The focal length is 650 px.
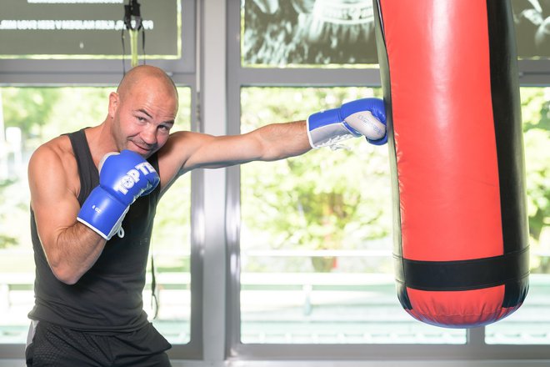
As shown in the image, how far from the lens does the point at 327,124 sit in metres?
2.27

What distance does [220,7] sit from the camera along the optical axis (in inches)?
130

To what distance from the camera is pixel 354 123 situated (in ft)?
7.07

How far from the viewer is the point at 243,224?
3445 millimetres

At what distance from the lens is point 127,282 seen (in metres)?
2.21

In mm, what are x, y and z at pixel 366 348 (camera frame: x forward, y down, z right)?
(3438, 864, 479)

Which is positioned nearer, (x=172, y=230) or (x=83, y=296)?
(x=83, y=296)

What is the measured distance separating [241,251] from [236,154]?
1111mm

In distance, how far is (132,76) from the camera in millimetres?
2098

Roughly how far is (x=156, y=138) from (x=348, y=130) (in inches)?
25.8

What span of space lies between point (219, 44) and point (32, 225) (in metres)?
1.51

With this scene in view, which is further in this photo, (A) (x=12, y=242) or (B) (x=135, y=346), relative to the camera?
(A) (x=12, y=242)

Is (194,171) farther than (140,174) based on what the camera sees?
Yes

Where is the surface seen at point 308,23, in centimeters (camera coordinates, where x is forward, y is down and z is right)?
(337, -82, 17)

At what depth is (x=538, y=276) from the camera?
3.51 meters

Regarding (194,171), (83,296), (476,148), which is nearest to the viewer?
(476,148)

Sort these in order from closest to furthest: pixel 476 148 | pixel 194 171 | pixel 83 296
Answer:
1. pixel 476 148
2. pixel 83 296
3. pixel 194 171

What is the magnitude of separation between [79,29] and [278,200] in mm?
1352

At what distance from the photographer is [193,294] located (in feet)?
11.1

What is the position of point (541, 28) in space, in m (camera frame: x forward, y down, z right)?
(3.35, -0.79, 1.36)

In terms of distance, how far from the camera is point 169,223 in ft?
11.2

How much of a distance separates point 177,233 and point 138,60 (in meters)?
0.91

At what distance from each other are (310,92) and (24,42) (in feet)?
4.88
